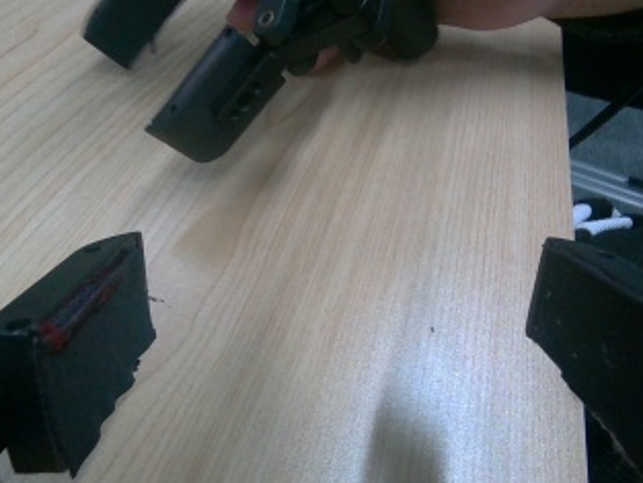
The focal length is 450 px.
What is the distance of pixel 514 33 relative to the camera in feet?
0.885

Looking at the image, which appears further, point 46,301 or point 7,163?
point 7,163

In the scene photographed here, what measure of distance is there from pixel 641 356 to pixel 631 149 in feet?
4.038

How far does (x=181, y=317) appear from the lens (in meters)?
0.132

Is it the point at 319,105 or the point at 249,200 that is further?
the point at 319,105

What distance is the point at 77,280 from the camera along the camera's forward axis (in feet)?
0.231

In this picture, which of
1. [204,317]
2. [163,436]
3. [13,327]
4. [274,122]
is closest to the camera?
[13,327]

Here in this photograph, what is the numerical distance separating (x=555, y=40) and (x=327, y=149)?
17.9cm

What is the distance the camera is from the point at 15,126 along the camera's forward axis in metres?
0.172

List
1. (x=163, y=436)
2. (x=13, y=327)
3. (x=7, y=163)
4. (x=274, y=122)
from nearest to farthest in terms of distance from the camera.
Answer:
(x=13, y=327)
(x=163, y=436)
(x=7, y=163)
(x=274, y=122)

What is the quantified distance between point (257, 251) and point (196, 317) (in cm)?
3.1

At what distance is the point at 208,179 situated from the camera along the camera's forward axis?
0.551ft

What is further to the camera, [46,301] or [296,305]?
[296,305]

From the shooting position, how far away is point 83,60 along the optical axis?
20.4cm

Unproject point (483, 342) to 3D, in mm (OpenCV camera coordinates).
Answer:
(50, 31, 141)

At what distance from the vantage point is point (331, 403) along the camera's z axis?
123mm

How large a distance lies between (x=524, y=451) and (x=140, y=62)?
0.716 feet

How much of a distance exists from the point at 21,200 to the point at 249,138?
3.45 inches

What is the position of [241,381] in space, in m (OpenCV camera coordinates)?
(-0.022, 0.039, 0.123)

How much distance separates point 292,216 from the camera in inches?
6.38

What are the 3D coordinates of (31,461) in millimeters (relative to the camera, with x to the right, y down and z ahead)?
(-43, 32, 63)

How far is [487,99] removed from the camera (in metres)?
0.225
